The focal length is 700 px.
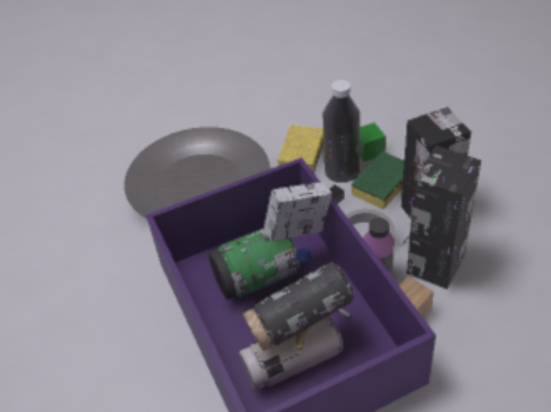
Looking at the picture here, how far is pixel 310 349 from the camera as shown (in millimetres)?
949

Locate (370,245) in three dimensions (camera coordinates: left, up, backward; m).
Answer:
(-0.140, -0.058, -1.023)

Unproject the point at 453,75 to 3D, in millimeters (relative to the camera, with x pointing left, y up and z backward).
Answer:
(-371, 271, -1437)

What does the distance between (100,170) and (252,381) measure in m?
0.56

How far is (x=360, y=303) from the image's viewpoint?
105.8 centimetres

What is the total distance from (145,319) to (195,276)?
102 millimetres

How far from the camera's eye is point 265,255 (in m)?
1.04

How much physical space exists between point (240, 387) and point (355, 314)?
0.20m

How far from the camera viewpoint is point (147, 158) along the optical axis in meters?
1.30

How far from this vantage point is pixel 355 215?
3.796 feet

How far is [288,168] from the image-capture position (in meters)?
1.11

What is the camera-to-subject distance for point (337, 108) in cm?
113.9

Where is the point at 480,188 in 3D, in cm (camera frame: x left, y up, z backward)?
(-35.8, 3.0, -120.7)

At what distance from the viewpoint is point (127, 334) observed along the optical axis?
105.8 cm

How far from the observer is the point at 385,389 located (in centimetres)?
90.9
